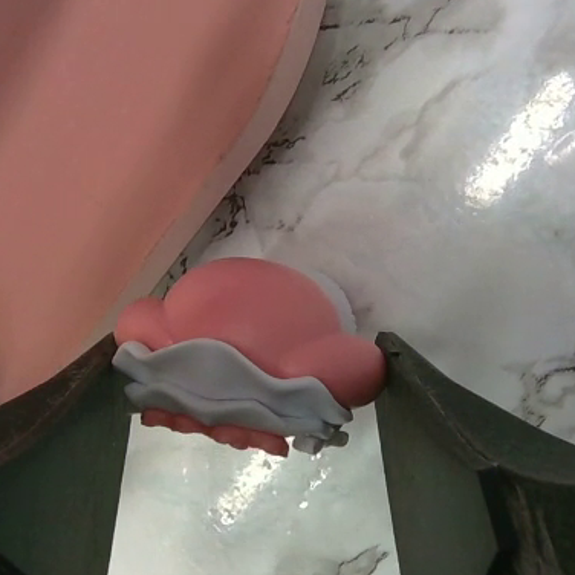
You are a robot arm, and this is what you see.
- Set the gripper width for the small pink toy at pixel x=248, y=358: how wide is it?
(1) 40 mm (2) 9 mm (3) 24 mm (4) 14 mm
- (1)
